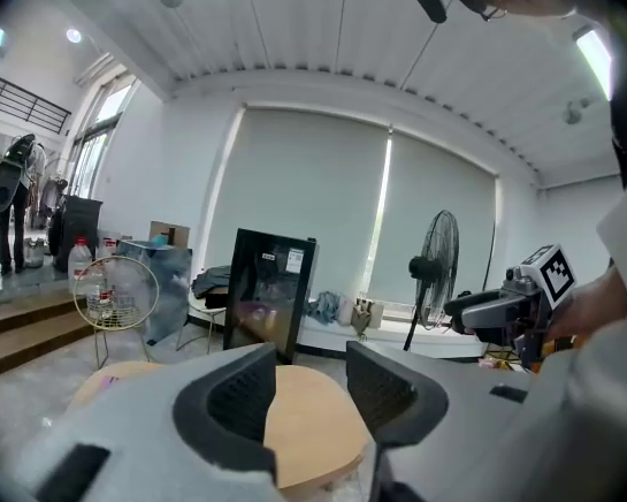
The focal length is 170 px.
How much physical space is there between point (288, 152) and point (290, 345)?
1.857 metres

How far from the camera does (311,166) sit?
1.779m

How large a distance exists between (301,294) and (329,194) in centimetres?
131.3

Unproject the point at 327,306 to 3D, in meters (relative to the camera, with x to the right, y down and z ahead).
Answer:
(0.132, 0.531, 1.594)

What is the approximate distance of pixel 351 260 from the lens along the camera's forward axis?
181.0 centimetres

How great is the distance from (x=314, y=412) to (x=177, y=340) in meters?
1.454

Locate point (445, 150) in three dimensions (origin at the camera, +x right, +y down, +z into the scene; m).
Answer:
(1.705, -1.316, 1.760)

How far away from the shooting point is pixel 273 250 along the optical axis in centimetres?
78.6

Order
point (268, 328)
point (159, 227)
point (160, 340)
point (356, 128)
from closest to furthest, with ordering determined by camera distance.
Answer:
point (268, 328), point (160, 340), point (159, 227), point (356, 128)

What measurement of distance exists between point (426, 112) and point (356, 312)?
2.321 m

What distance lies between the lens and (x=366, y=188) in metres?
1.791

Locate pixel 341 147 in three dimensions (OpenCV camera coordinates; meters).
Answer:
(0.310, -1.155, 1.779)

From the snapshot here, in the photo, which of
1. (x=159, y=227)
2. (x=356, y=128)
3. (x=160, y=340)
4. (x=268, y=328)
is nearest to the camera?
(x=268, y=328)

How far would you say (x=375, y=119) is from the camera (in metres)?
1.683

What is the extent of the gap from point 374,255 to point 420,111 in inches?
68.46

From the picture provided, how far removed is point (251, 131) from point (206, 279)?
172.0 centimetres

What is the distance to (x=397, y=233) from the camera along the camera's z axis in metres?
1.800

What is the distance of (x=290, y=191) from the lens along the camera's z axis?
1.779 meters

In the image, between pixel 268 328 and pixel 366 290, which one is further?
pixel 366 290

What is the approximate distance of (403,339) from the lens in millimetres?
1552

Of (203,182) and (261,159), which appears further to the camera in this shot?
(261,159)

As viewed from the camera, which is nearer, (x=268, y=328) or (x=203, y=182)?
(x=268, y=328)

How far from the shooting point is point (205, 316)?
1.547m
